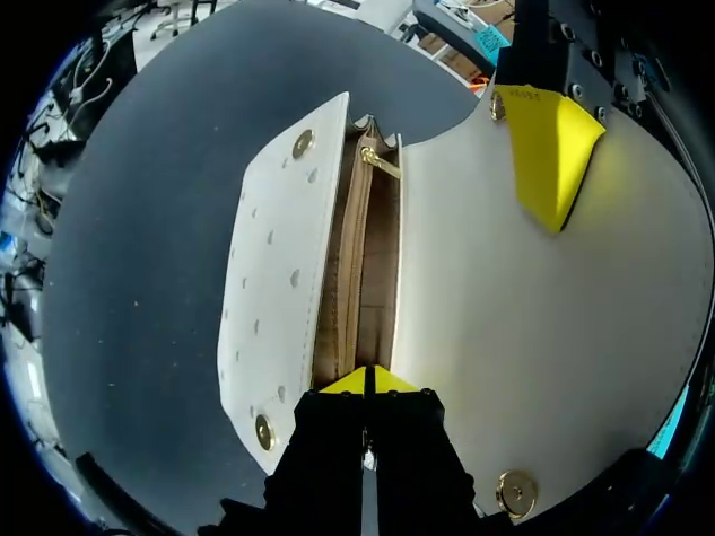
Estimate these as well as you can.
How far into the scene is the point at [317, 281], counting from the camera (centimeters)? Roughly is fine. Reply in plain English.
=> Close to 9 centimetres.
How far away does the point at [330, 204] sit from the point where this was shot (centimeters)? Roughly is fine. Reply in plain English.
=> About 10 centimetres from the camera.
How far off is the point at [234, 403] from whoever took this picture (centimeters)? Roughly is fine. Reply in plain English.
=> The point at [234, 403] sits about 14 centimetres away.
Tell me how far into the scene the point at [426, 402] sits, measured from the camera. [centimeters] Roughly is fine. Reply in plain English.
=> Around 7 centimetres.
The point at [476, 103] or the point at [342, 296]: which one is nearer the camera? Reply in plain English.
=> the point at [342, 296]
